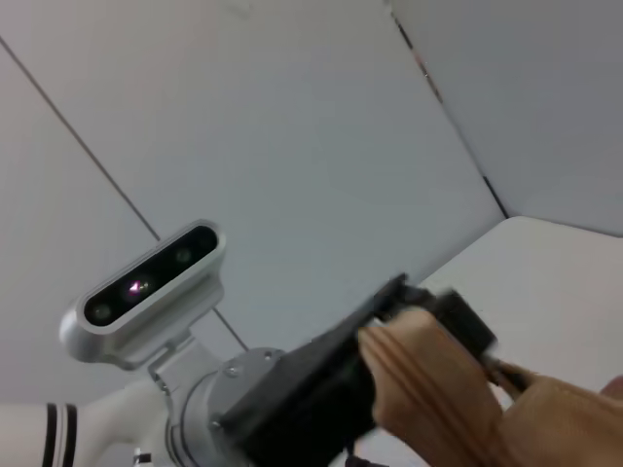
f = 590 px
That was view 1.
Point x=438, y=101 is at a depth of 79.0 centimeters.
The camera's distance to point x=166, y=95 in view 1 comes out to 69.8 centimeters.
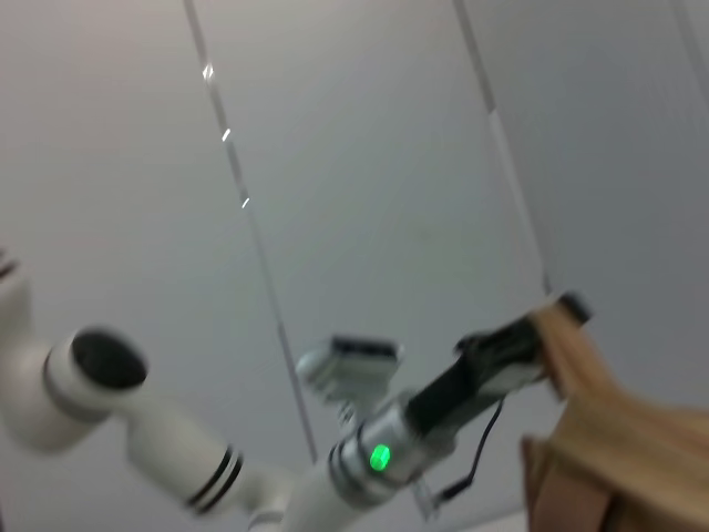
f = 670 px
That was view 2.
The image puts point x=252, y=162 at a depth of 93.5 centimeters.
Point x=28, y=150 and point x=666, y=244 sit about 80.8 centimeters from each other.
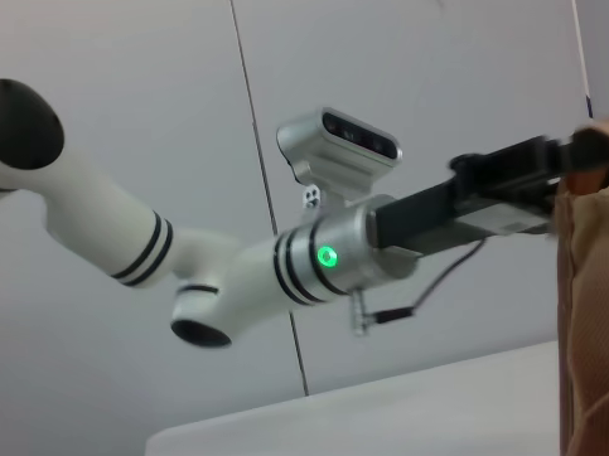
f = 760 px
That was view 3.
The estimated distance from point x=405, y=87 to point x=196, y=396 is 43.5 centimeters.
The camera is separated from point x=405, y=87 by 90.1 centimeters.
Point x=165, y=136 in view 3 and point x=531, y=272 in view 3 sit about 46.7 centimeters from each other.
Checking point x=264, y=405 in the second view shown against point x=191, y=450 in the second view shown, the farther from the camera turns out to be point x=264, y=405 in the second view shown.
